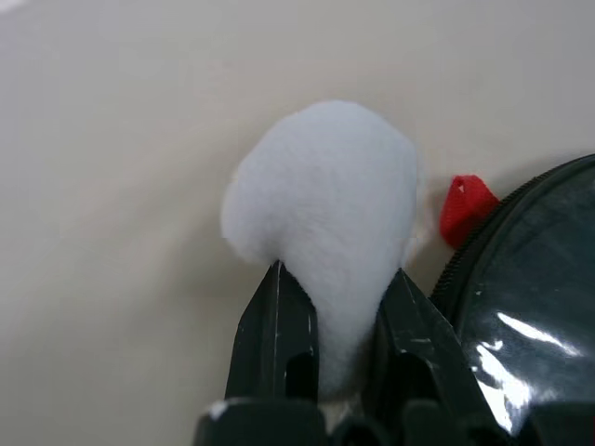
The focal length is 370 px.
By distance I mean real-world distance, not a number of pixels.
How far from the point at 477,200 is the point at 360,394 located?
0.312 feet

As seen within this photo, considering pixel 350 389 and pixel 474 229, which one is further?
pixel 474 229

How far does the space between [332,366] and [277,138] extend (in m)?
0.048

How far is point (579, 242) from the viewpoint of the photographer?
11.9cm

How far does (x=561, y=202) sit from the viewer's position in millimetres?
123

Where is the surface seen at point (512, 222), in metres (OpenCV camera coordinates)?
(0.070, -0.001, 0.117)

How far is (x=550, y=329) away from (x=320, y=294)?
85 mm

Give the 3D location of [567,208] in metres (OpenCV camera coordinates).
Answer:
(0.091, -0.006, 0.122)

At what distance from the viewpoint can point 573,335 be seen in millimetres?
109

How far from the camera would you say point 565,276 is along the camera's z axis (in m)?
0.114

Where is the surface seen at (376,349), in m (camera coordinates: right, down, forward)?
(0.014, 0.023, 0.066)

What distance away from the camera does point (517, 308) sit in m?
0.109

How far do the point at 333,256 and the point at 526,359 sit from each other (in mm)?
79

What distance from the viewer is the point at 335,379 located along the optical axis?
0.070m

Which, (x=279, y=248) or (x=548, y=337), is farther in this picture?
(x=548, y=337)

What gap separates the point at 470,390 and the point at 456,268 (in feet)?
0.201

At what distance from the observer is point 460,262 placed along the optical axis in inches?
4.51

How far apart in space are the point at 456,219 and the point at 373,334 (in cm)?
8.5

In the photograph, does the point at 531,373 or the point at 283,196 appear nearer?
the point at 283,196

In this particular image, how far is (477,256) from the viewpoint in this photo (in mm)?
111

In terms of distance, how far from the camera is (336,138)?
7.7 cm
